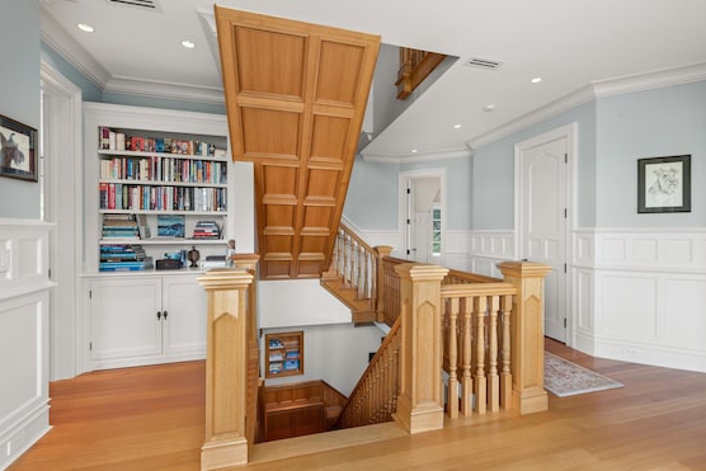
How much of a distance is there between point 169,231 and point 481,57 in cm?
330

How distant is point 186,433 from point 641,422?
9.23ft

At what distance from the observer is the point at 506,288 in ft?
7.52

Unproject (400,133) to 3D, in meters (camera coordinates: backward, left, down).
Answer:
(-4.87, -0.67, -1.41)

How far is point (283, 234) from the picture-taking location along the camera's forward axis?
4.00 metres

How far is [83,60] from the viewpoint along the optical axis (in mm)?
3053

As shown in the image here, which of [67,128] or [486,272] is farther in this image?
[486,272]

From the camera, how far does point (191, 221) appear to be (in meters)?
3.81

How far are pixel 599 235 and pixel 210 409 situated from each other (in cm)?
357

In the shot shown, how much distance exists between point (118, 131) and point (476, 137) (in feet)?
14.4

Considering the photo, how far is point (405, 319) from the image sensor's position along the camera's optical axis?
7.26 ft

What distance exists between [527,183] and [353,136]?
2.41 meters

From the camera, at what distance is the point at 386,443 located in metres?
1.98

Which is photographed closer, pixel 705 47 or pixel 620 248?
pixel 705 47

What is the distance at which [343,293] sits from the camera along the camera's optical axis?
4.72 meters

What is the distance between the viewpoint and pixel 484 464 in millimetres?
1789

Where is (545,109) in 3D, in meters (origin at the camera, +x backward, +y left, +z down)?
(-3.84, -2.15, -1.40)

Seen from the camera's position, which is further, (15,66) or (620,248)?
(620,248)

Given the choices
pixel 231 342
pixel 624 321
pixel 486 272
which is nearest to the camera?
pixel 231 342

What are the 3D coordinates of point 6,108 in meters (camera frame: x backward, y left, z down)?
(-1.96, 1.83, -0.67)

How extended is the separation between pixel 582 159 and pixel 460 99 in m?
1.38

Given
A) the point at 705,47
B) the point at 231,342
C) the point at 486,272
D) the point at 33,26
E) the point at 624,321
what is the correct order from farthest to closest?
the point at 486,272 → the point at 624,321 → the point at 705,47 → the point at 33,26 → the point at 231,342

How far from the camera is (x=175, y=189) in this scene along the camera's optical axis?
353 centimetres
